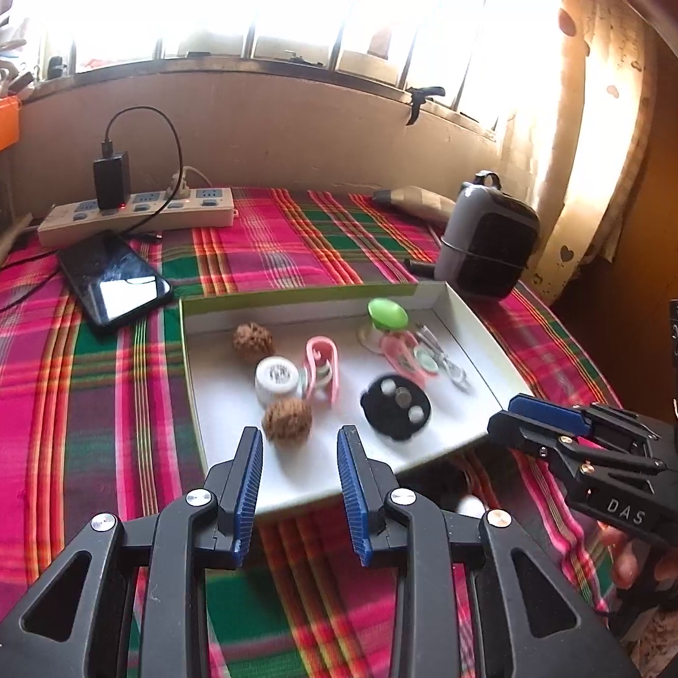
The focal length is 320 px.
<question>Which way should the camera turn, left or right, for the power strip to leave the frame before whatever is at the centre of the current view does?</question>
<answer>right</answer>
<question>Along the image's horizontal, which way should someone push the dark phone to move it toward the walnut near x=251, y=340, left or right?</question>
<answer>right</answer>
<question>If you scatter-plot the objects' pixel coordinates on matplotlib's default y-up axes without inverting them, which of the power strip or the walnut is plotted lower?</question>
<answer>the power strip</answer>
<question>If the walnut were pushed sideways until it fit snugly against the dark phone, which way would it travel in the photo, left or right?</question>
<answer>left</answer>
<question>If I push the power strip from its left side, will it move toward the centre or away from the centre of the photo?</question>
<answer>toward the centre</answer>
